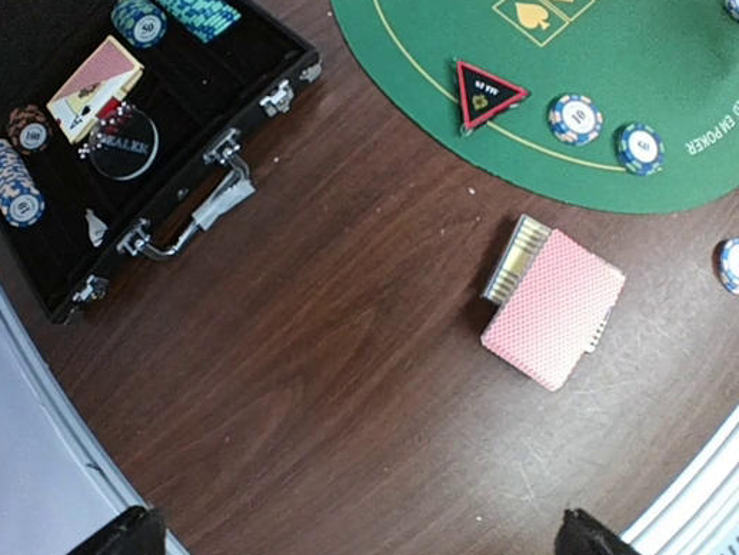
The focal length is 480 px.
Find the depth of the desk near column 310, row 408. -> 34.4 cm
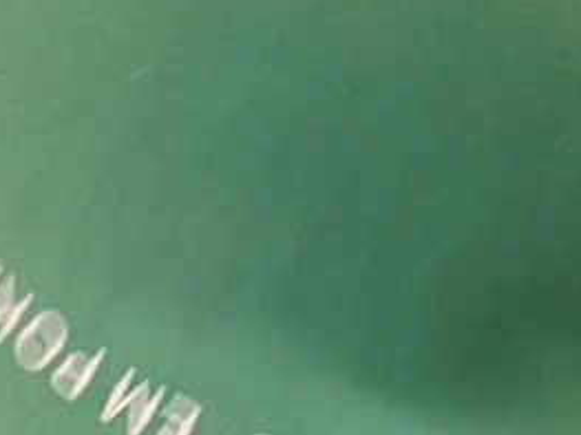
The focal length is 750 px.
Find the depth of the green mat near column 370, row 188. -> 14.0 cm
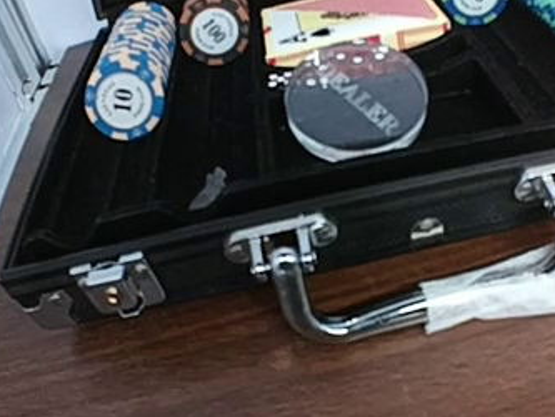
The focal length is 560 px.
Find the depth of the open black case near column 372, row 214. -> 17.5 cm
